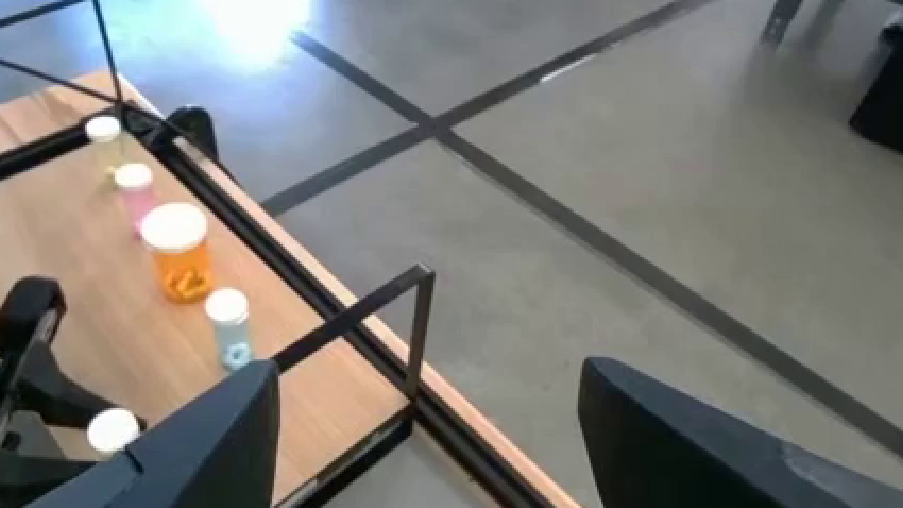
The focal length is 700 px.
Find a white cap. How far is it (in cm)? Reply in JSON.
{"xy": [175, 226], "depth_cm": 48.2}
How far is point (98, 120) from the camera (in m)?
0.676
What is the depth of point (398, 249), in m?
1.804
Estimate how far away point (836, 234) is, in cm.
189.6
